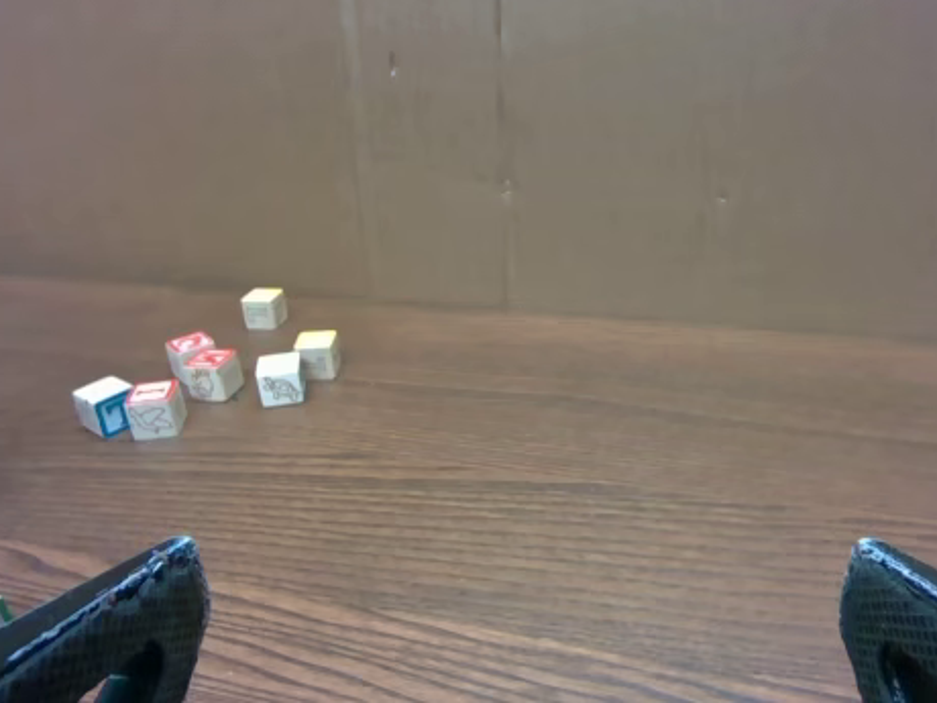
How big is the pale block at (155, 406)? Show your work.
Actual size ≈ 3.7 cm
Endpoints: (153, 384), (160, 436)
Apparent size = √((160 - 153)² + (436 - 384)²) = 52 px
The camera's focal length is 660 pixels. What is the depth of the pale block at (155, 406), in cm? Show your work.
Distance = focal length · actual size / apparent size = 660 · 3.7 / 52 = 47.0 cm
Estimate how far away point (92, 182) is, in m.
0.74
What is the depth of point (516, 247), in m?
0.63
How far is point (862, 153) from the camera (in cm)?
52.1
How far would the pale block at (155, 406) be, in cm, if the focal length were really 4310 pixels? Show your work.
Distance = focal length · actual size / apparent size = 4310 · 3.7 / 52 = 306.7 cm
